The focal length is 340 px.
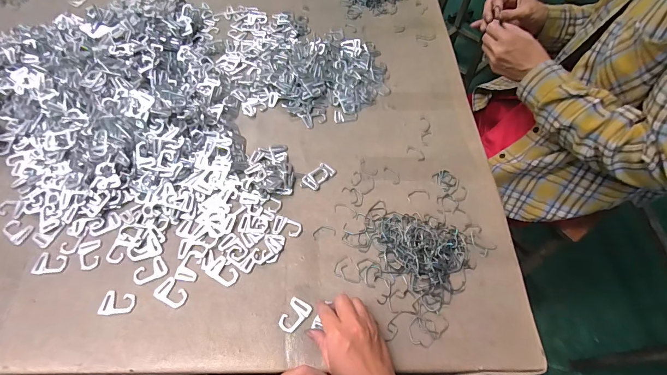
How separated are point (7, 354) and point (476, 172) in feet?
2.252

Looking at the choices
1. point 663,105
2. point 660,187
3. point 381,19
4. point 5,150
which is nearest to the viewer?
point 663,105

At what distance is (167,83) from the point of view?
627 millimetres

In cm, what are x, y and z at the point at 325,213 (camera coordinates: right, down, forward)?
(-1.2, 4.0, 52.2)

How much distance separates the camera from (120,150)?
0.538 m

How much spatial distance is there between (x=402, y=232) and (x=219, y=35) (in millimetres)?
607

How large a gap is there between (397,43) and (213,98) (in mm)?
411

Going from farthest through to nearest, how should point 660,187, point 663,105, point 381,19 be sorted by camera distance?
point 381,19, point 660,187, point 663,105

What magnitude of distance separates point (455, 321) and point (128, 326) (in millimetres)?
419

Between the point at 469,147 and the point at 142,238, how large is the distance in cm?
53.8

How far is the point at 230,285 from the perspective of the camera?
46.2 centimetres

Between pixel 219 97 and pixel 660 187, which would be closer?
pixel 660 187

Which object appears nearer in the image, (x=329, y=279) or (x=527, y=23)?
(x=329, y=279)

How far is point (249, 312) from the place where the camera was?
0.444m

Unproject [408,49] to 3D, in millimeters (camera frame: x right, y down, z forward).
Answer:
(162, -301, 745)

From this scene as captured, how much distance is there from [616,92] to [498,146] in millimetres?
229

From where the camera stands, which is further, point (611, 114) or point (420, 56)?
point (420, 56)

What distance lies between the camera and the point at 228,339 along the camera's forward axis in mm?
426

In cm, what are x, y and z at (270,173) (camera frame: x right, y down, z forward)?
(-10.1, -2.3, 54.8)

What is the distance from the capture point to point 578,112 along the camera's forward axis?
0.512 metres

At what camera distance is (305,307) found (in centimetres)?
44.9

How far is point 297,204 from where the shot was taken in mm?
530

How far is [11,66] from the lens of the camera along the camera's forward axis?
64.7 cm
